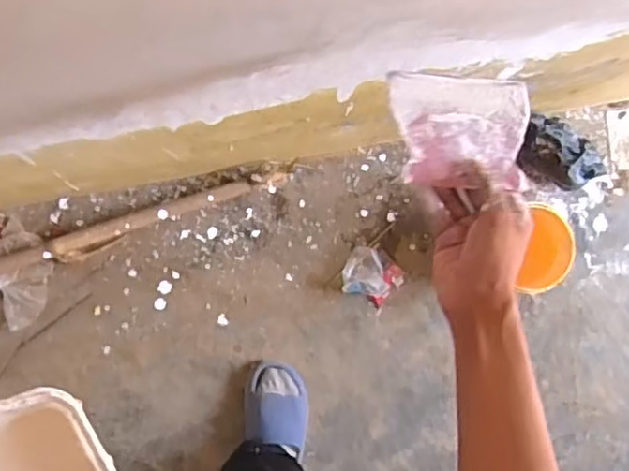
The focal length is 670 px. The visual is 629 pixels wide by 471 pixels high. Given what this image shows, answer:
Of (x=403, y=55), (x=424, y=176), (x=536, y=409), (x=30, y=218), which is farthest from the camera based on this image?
(x=30, y=218)

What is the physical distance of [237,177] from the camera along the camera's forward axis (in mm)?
1295

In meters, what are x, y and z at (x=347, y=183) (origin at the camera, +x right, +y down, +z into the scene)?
(0.065, -0.103, 1.337)

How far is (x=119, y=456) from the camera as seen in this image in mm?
1289

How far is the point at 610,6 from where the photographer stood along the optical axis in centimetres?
68.4

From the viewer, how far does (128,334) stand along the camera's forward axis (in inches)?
50.44

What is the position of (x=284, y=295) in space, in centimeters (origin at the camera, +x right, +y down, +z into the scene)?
(-6.0, 11.9, 132.1)

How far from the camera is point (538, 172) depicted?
1.362 meters

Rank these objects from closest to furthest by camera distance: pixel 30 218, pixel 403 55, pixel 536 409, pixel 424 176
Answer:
pixel 536 409
pixel 424 176
pixel 403 55
pixel 30 218

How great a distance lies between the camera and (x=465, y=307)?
1.701 feet

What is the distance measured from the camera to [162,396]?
50.54 inches

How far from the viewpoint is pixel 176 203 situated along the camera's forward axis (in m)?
1.292

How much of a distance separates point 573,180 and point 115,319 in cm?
92.6

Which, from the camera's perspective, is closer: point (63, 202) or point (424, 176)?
point (424, 176)

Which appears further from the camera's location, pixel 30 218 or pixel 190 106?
pixel 30 218

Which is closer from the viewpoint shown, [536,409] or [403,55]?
[536,409]

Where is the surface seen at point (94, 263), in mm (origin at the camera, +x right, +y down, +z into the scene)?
(-420, 54, 1269)

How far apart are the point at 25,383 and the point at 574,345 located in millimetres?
1111

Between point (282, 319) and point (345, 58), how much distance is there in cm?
74.3

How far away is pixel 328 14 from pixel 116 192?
843 millimetres

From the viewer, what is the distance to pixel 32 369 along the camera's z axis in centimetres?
126.6

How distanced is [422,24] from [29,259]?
93.3 cm

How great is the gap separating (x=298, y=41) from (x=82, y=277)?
84.6 centimetres
